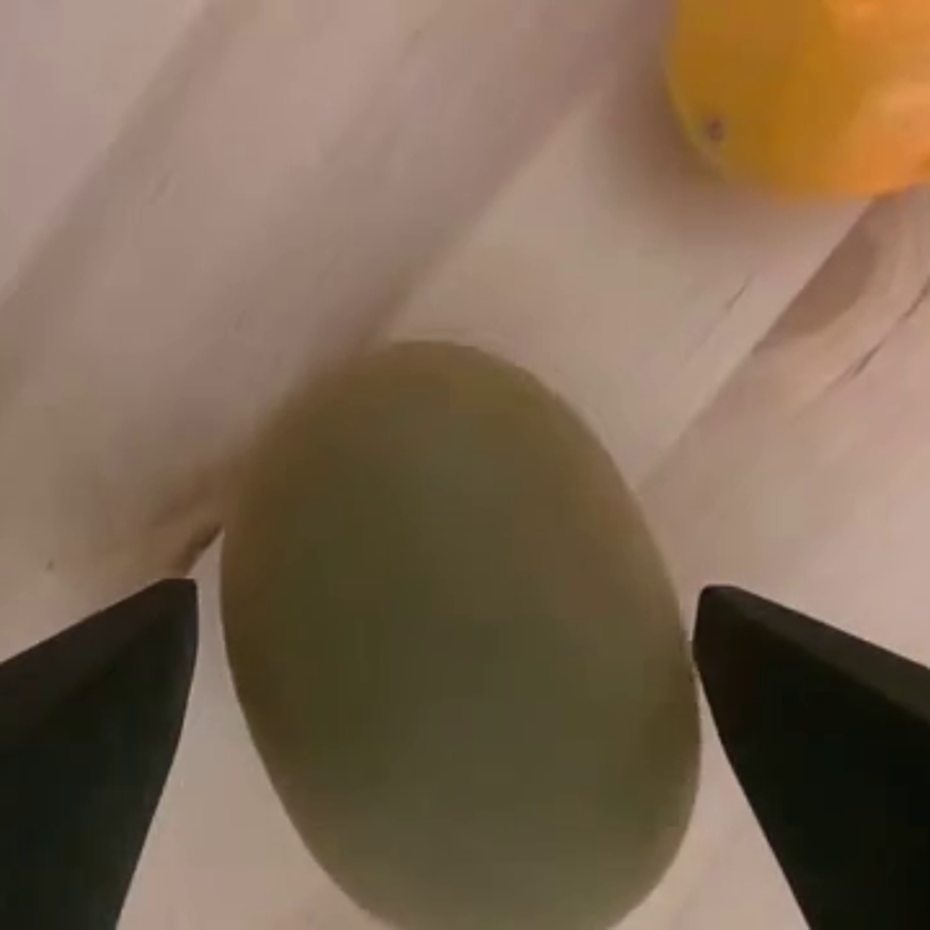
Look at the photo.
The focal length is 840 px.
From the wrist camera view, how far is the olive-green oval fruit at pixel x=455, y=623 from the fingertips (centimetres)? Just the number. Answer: 1.9
